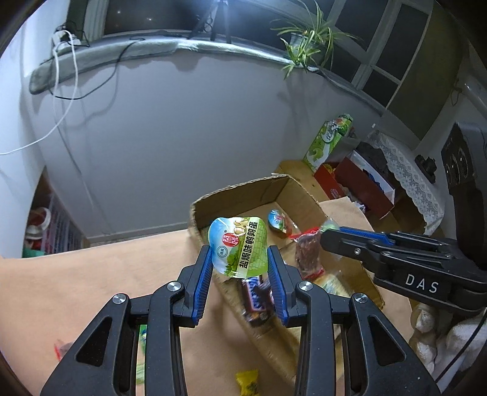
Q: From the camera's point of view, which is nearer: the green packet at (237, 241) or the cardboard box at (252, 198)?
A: the green packet
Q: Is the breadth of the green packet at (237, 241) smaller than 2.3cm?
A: no
